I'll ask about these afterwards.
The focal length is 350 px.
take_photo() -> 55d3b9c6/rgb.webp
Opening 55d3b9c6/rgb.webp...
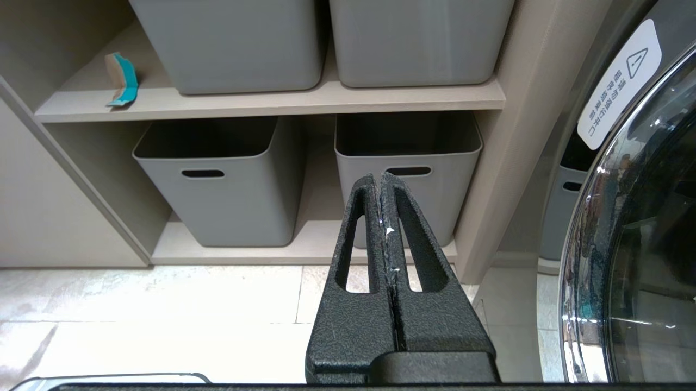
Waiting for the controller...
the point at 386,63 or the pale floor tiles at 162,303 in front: point at 386,63
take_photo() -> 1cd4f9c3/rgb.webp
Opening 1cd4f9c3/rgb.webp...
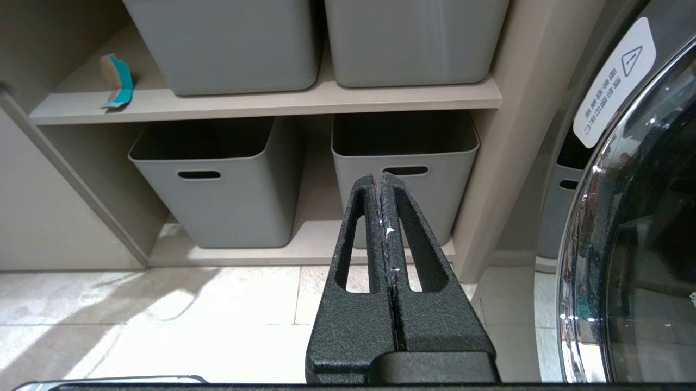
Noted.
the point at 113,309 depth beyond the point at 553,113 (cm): 33
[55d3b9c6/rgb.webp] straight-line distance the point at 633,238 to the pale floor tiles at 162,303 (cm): 86
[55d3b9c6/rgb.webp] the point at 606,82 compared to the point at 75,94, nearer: point at 606,82
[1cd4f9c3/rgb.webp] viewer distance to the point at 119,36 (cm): 73
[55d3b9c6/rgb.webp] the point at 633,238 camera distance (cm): 29
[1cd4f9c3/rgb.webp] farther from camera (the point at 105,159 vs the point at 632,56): point at 105,159
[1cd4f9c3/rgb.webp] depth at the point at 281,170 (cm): 75
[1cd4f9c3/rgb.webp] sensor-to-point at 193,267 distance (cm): 86
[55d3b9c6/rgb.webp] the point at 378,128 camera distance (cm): 86
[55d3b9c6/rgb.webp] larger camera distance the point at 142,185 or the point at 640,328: point at 142,185
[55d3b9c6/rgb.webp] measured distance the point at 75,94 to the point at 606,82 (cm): 73
